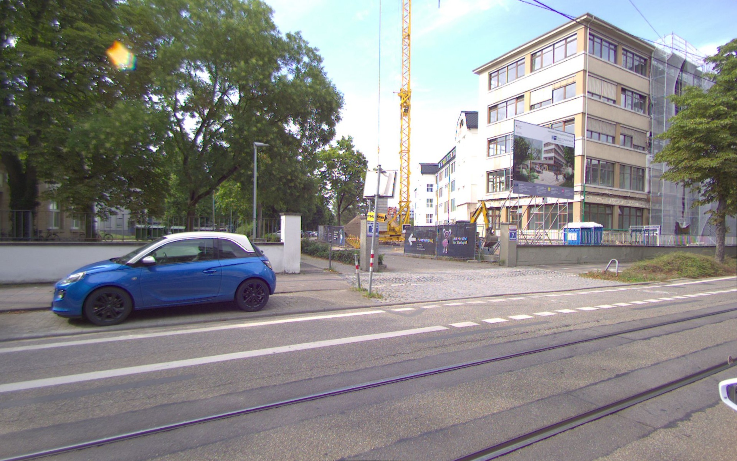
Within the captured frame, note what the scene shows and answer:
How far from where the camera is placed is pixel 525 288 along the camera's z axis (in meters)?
11.0

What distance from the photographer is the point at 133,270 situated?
6327 millimetres

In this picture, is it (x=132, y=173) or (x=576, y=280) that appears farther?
(x=132, y=173)

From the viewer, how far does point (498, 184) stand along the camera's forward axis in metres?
48.5

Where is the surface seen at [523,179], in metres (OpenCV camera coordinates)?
(7.64, -2.57, 19.01)

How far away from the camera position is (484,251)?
2072cm

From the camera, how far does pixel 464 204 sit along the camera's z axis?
59.2m

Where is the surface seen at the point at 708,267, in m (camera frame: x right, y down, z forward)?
(15.30, 1.47, 17.18)

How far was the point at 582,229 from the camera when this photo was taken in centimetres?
2265

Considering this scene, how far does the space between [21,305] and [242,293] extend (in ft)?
13.0

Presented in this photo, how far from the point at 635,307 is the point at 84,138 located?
18.6 meters

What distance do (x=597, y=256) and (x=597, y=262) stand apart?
276cm

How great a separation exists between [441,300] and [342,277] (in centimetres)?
381

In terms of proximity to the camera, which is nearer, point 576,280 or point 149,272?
point 149,272

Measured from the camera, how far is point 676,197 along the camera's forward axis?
4551 centimetres

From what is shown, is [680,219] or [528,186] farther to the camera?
[680,219]

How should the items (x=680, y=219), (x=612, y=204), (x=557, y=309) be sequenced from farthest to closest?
(x=680, y=219)
(x=612, y=204)
(x=557, y=309)

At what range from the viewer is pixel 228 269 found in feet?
23.2

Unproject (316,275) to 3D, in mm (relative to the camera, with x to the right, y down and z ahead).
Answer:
(-1679, 1240, 11627)

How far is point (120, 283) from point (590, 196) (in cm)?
3960

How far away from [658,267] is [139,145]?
23.6 meters

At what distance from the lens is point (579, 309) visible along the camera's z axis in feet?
25.1

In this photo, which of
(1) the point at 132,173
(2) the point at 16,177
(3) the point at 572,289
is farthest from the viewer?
(2) the point at 16,177
